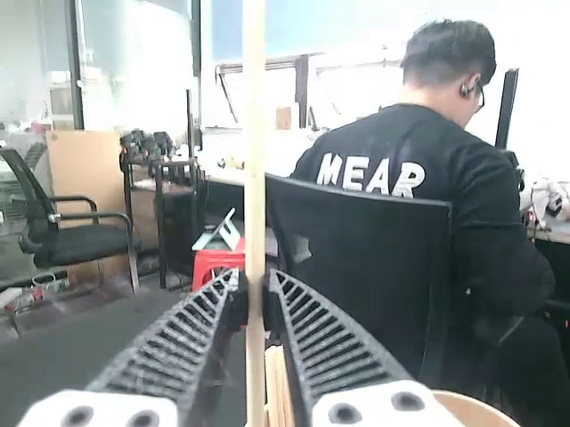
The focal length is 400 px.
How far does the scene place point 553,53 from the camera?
1.485 meters

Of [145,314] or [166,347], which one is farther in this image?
[145,314]

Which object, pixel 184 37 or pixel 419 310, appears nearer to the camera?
pixel 419 310

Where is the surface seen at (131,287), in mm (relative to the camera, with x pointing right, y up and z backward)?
(-678, -367, -1853)

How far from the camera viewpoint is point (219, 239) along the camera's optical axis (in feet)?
5.808

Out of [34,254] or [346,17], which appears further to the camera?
[346,17]

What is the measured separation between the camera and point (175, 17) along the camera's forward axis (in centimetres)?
239.4

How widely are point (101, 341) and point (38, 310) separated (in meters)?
1.491

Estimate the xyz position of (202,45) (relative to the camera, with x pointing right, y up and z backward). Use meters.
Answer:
(-0.475, 0.998, -2.496)

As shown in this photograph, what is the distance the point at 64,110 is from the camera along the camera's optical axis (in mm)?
2226

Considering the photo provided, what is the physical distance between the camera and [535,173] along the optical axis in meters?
1.480

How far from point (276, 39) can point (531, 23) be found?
135.3 cm

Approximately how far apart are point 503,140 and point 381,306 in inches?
41.99

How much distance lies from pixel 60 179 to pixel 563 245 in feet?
6.782

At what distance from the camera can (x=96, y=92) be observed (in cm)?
225.3

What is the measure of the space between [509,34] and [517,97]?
0.817 ft

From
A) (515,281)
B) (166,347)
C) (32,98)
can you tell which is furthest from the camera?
(32,98)

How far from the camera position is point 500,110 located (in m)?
1.470

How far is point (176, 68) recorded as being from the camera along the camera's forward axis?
8.029 feet

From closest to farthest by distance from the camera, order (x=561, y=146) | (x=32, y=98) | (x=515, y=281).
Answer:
(x=515, y=281) → (x=561, y=146) → (x=32, y=98)

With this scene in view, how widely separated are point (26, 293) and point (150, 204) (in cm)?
68.8

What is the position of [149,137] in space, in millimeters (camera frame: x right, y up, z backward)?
(-628, 338, -1946)

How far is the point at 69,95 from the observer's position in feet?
7.328
